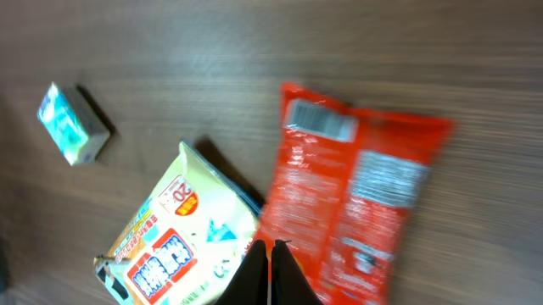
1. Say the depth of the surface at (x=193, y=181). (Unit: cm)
24.6 cm
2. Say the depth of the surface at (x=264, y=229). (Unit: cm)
21.6 cm
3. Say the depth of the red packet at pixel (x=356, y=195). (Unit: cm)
18.2 cm
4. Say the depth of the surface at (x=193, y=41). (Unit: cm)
23.5 cm
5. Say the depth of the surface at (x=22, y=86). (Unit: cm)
33.5 cm
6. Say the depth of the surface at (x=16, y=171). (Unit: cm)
38.0 cm
